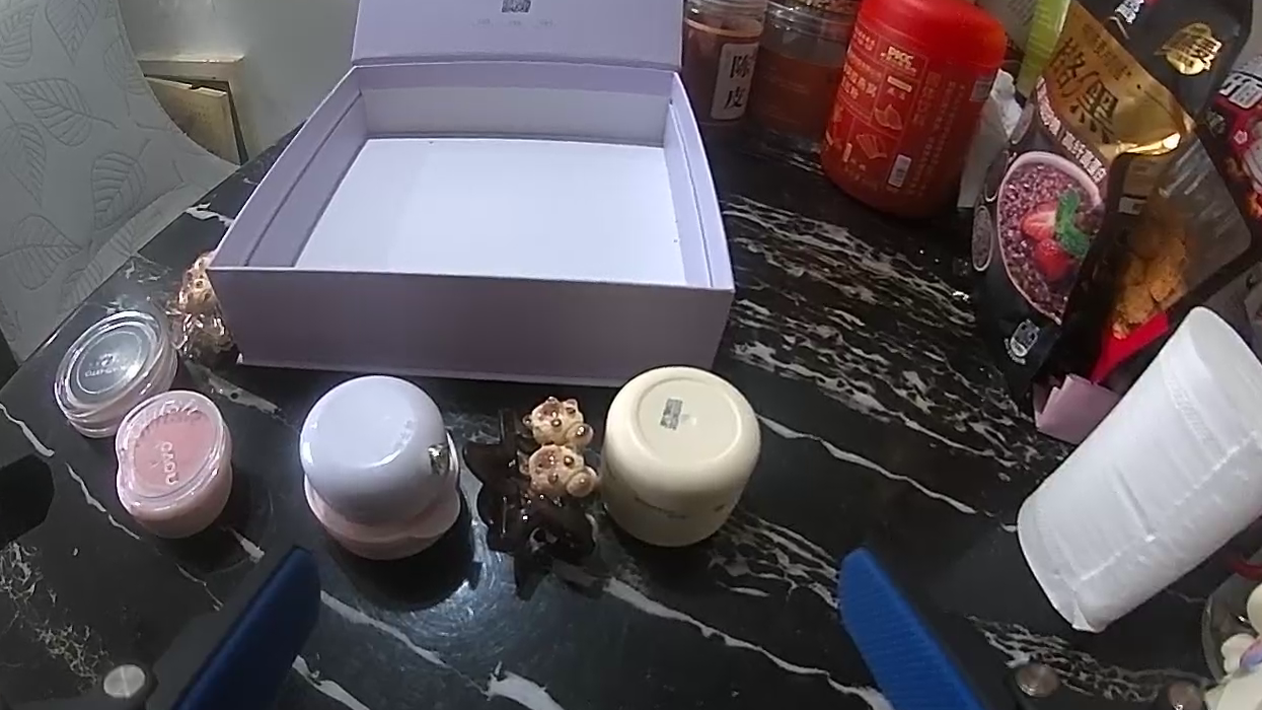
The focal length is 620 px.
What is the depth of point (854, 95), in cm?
35.1
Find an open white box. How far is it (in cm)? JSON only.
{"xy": [483, 311], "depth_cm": 24.3}
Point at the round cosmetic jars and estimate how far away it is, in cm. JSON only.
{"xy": [173, 464], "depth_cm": 19.6}
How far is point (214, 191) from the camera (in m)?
0.368
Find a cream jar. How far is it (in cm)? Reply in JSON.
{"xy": [682, 453], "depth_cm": 19.5}
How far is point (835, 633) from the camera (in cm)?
20.1
